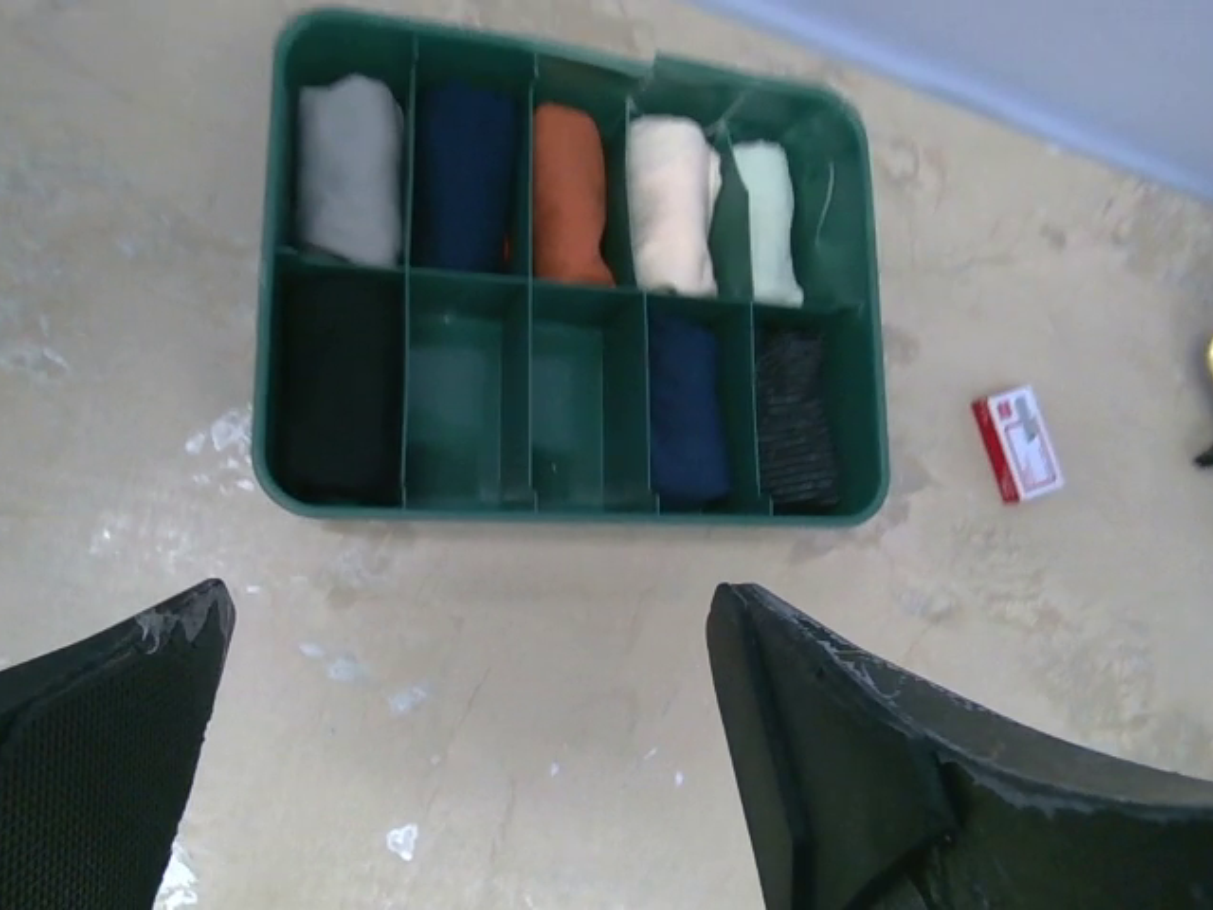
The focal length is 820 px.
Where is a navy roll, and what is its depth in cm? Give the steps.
Position in the image: (469, 141)
Edge pixels: (463, 269), (470, 87)
Span in the image = √((470 - 463)² + (269 - 87)²) = 182 px
Physical span ≈ 9.4 cm
Depth = focal length · physical span / span in the image = 820 · 9.4 / 182 = 42.4 cm
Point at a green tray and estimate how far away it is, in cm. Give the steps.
Position in the image: (525, 440)
Edge pixels: (264, 263), (876, 272)
Span in the image = √((876 - 264)² + (272 - 263)²) = 612 px
Physical span ≈ 30.7 cm
Depth = focal length · physical span / span in the image = 820 · 30.7 / 612 = 41.1 cm
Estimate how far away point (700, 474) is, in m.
0.415
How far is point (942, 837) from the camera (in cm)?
7.6
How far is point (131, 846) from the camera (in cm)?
11.0
